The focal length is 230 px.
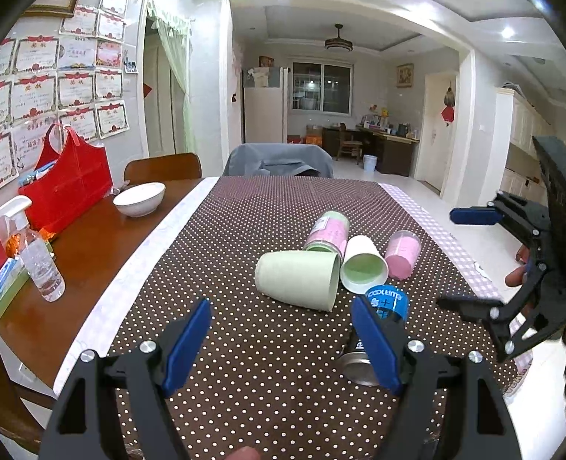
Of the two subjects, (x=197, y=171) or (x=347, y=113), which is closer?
(x=197, y=171)

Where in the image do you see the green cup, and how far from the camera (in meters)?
[297,280], 0.274 meters

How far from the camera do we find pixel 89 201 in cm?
64.0

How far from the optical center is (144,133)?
50.69 inches

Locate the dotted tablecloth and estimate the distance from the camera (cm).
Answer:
(241, 363), 22.8 cm

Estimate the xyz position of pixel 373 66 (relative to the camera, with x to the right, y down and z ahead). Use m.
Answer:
(2.027, -3.683, 3.839)

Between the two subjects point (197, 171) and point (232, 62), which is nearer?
point (197, 171)

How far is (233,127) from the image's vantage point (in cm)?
264.2

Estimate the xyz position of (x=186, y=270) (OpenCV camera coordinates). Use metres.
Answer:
(-0.169, 0.069, 0.370)

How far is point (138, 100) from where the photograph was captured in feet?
3.698

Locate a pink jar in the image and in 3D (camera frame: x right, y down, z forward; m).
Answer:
[328,231], at (0.073, 0.003, 0.366)

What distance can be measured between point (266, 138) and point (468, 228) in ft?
11.175

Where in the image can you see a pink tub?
[402, 254]

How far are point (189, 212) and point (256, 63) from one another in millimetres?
4170

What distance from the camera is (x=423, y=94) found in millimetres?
2950

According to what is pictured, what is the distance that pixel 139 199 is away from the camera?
0.607 m

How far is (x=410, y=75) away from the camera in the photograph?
3163mm

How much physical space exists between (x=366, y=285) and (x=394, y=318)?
130 millimetres

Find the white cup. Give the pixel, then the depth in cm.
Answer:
(364, 263), 32.7 cm

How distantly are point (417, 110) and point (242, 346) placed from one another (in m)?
4.539

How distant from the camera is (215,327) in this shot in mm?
270

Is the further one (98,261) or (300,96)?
(300,96)
